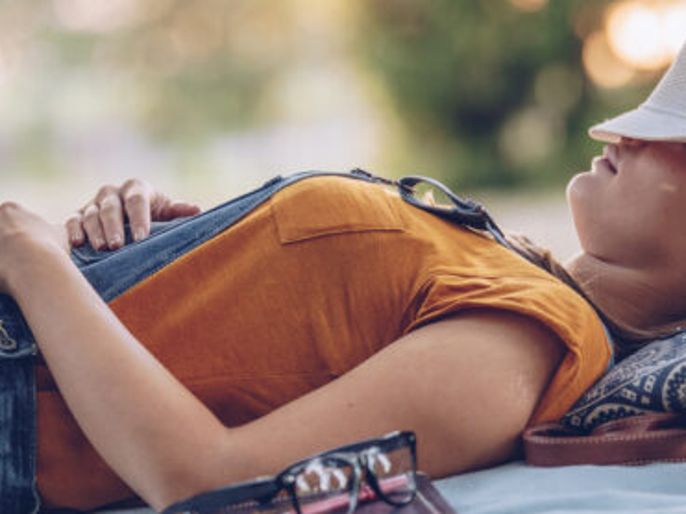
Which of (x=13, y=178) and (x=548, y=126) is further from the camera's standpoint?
(x=13, y=178)

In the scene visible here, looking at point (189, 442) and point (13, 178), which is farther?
point (13, 178)

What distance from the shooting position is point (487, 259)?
8.97 feet

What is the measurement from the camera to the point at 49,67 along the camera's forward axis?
22339mm

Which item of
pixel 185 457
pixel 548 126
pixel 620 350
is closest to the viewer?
pixel 185 457

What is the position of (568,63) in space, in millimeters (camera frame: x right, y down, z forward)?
(2543, -2178, 14580)

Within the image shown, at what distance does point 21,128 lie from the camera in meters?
22.6

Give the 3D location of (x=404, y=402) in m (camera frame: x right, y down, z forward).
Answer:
(0.12, 0.27, 2.43)

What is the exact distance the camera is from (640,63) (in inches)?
566

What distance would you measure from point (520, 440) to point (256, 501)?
0.61 metres

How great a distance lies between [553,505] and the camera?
2.54 meters

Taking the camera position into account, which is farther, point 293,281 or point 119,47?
point 119,47

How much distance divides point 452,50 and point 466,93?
1.72 feet

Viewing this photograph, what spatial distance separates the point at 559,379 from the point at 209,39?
18235 millimetres

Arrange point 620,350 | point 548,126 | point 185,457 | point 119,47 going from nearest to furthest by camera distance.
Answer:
point 185,457
point 620,350
point 548,126
point 119,47

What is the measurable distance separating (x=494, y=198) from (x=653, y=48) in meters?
2.41

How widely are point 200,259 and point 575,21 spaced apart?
40.4 feet

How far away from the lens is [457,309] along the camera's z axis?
2520 millimetres

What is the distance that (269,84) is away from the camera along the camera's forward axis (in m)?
19.9

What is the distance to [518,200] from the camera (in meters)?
14.4

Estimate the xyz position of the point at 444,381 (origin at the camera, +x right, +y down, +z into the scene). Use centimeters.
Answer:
(19, 24, 245)

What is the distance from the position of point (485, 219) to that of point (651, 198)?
0.37 meters

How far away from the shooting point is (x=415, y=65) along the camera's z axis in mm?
14918
